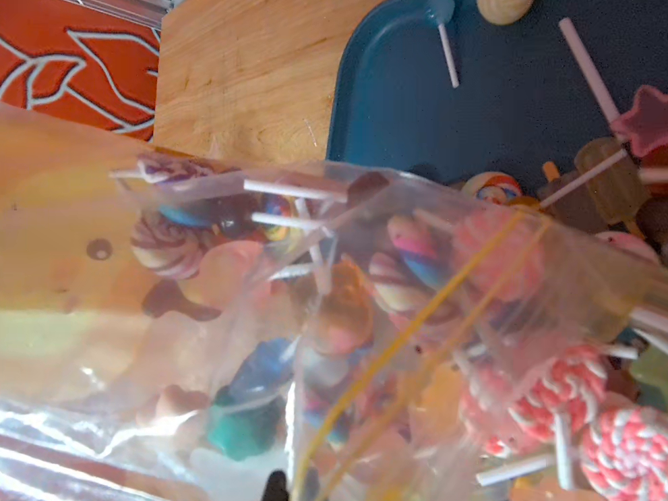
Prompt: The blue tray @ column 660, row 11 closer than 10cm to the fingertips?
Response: No.

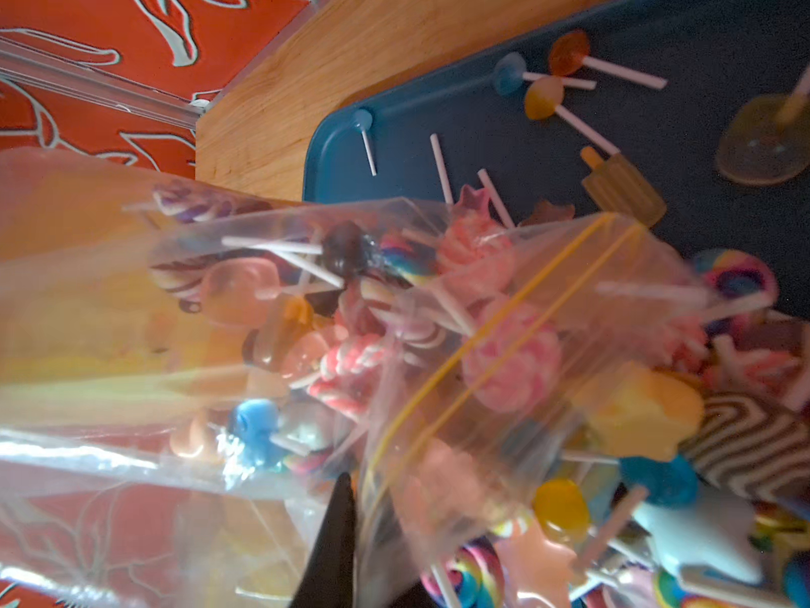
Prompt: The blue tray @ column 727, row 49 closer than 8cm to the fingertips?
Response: No.

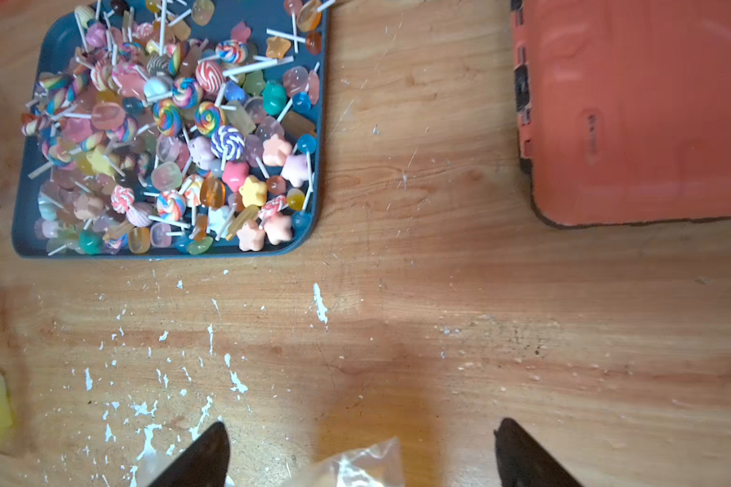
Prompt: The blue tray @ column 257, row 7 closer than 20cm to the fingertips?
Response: No.

